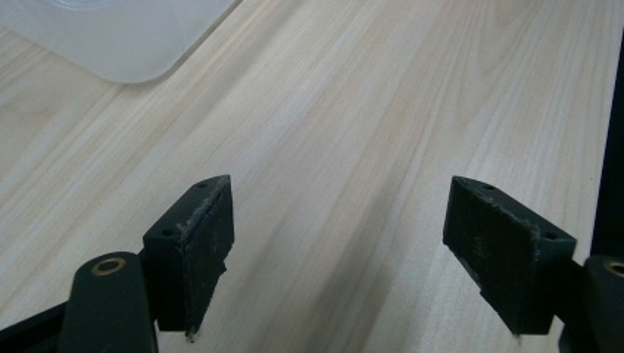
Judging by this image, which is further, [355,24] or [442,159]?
[355,24]

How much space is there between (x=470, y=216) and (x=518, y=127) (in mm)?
103

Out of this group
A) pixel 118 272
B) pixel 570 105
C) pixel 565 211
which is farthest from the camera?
pixel 570 105

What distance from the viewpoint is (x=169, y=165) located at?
0.453 feet

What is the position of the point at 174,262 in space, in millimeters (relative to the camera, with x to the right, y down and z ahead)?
(-28, 18, 65)

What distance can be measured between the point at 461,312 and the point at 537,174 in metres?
0.078

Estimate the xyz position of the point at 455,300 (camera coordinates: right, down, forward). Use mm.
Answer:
(56, 49, 125)

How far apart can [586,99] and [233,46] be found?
192mm

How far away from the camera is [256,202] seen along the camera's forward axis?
0.135 m

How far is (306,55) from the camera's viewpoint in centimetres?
16.9

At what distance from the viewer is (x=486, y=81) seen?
0.171 metres

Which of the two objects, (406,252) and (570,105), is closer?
(406,252)

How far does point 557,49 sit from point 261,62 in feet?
0.563

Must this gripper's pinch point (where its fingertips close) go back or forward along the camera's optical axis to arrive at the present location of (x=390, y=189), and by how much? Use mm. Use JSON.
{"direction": "forward", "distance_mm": 28}

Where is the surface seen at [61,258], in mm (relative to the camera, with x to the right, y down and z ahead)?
(-95, 31, 120)

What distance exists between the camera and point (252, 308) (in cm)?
11.8

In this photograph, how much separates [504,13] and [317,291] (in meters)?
0.198

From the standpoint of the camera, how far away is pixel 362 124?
0.154 metres

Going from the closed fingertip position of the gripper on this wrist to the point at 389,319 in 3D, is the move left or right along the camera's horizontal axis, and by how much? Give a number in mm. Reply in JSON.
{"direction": "right", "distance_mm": 19}

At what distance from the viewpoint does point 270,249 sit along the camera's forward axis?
0.127 m

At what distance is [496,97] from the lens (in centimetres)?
16.7

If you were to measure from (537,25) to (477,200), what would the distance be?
174 millimetres

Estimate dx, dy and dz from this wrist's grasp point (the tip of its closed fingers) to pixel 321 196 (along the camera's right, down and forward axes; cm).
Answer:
(-0.6, 0.1, 2.4)

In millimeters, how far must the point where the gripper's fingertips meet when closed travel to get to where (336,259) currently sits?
29

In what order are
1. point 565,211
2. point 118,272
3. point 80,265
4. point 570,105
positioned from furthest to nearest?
point 570,105, point 565,211, point 80,265, point 118,272

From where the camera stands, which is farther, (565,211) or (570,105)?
(570,105)

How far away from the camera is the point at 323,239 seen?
131 millimetres
